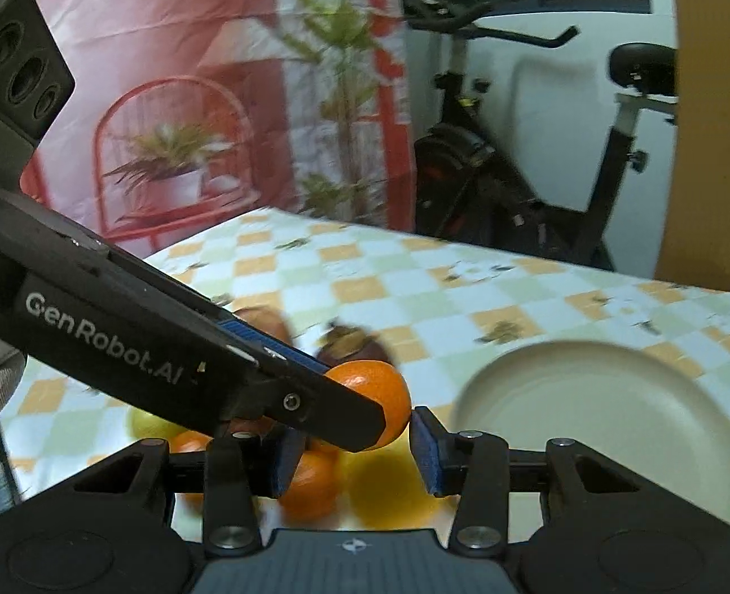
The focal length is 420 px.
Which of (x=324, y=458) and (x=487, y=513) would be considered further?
(x=324, y=458)

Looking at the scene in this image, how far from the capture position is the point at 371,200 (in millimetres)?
1230

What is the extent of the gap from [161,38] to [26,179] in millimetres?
452

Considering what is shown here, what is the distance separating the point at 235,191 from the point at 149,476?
1037 mm

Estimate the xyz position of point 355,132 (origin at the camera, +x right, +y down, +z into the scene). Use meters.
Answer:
(-0.026, -0.463, 1.124)

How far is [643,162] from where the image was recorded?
74.0cm

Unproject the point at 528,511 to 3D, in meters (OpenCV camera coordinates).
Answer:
(0.084, 0.108, 0.184)

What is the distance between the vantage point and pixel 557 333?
343 millimetres

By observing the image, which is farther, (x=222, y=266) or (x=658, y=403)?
(x=222, y=266)

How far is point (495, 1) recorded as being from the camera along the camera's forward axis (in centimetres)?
128.9

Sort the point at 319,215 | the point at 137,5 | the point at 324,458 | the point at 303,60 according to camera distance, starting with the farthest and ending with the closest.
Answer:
the point at 319,215 > the point at 303,60 > the point at 137,5 > the point at 324,458

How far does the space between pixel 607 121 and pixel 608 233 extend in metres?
0.340

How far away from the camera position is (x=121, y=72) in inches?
29.37

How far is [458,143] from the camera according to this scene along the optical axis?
118.2 cm

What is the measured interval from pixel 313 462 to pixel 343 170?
3.422ft

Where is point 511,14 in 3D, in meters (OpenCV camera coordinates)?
(0.496, -0.950, 1.122)

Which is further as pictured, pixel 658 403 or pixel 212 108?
pixel 212 108

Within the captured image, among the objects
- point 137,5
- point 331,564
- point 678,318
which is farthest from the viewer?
point 137,5

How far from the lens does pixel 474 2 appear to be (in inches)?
53.16

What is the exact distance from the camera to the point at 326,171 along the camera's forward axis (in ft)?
3.699

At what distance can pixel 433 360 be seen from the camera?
0.327 m

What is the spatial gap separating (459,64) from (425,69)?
372 mm

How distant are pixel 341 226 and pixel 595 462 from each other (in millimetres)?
579
